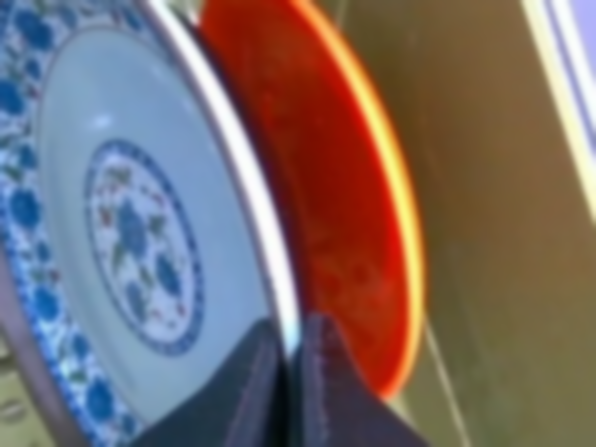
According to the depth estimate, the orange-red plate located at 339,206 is 9 in from the camera.
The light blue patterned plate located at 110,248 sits 8 in from the camera.
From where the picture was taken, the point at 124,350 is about 8 in away.
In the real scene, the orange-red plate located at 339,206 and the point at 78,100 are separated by 3 in, point to point.
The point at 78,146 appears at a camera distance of 8 in.
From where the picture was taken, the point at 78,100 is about 8 in away.
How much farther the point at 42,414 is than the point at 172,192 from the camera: 2 in.
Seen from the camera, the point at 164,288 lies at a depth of 7 in.
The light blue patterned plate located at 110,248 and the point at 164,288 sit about 1 in from each other.
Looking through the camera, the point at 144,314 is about 8 in away.
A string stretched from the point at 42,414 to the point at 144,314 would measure 2 in.
